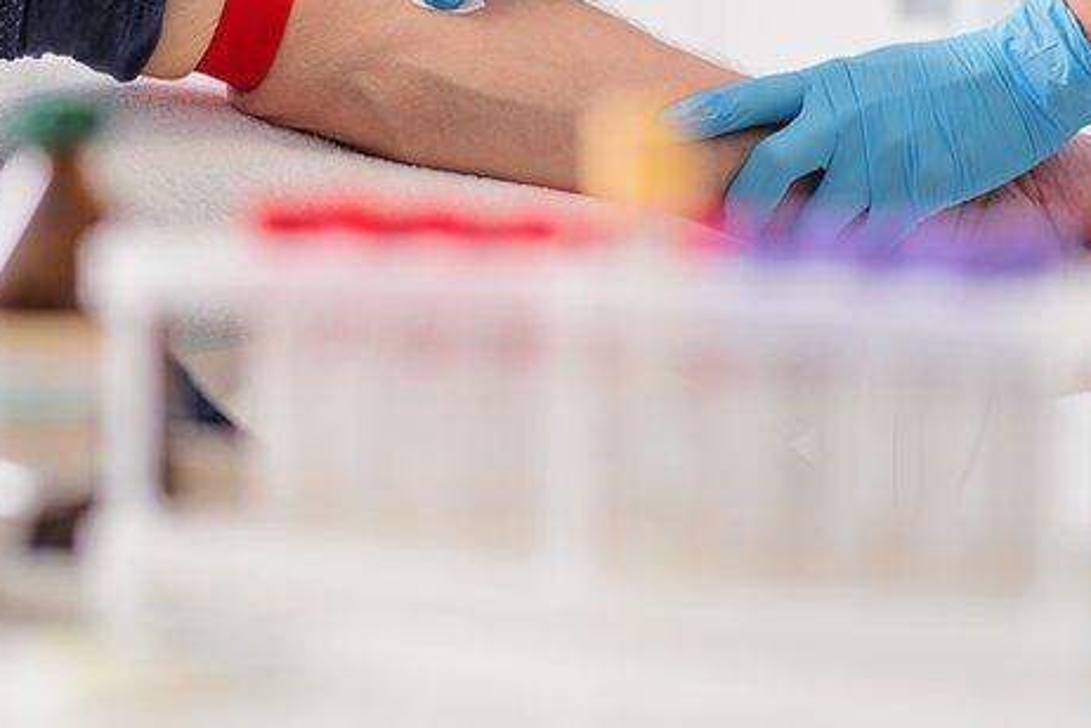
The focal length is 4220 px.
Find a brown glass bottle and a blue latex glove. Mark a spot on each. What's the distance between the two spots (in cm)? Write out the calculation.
Brown glass bottle: at (24, 308), depth ≈ 140.4 cm
Blue latex glove: at (915, 119), depth ≈ 207.5 cm
Offset across the image ≈ 41.5 cm
Depth offset = 207.5 - 140.4 = 67.1 cm
Total distance = √(offset across the image² + depth offset²) = √(41.5² + 67.1²) = 78.9 cm
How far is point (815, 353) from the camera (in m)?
1.283
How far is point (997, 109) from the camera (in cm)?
207.5
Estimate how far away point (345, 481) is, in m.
1.324
